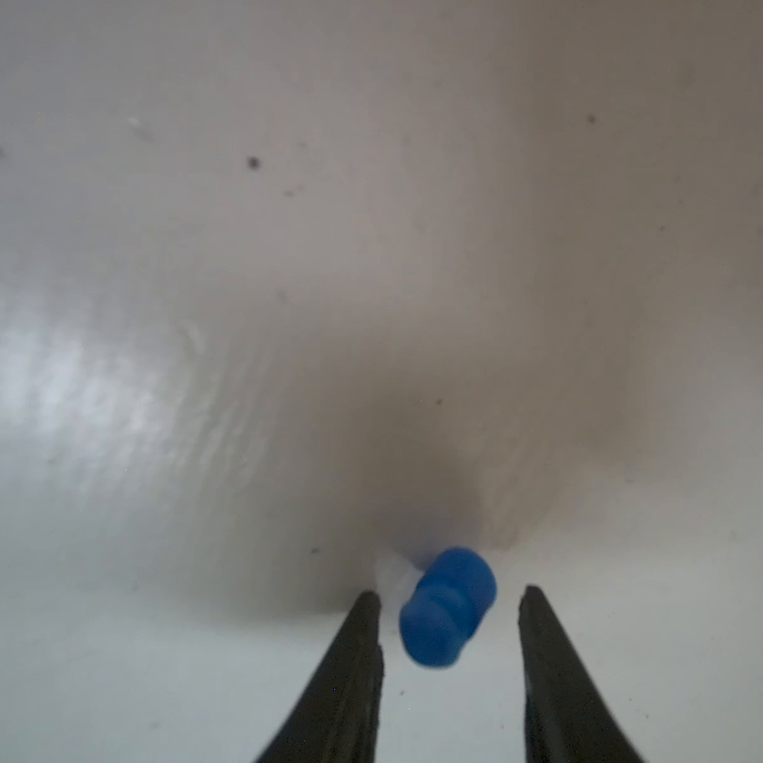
**I want to touch the blue stopper. How should I move, in my own frame, in meters? Return JSON. Positive means right and up and forward.**
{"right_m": 0.000, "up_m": 0.008, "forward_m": -0.005}

